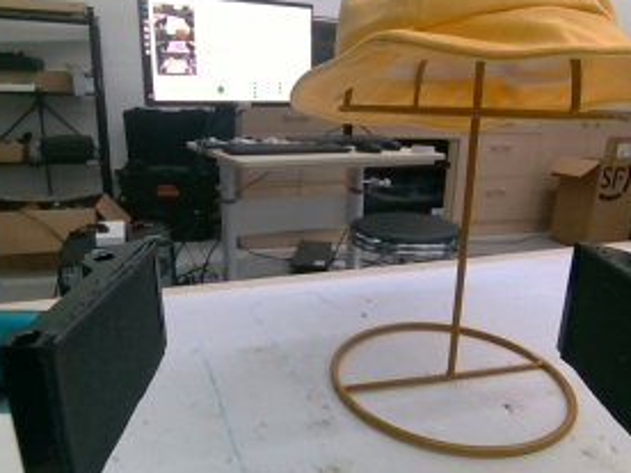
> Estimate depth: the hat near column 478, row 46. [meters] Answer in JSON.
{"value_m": 0.20}
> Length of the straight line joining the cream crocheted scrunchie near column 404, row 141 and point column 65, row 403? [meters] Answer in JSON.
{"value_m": null}
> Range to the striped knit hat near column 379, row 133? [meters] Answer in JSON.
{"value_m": null}
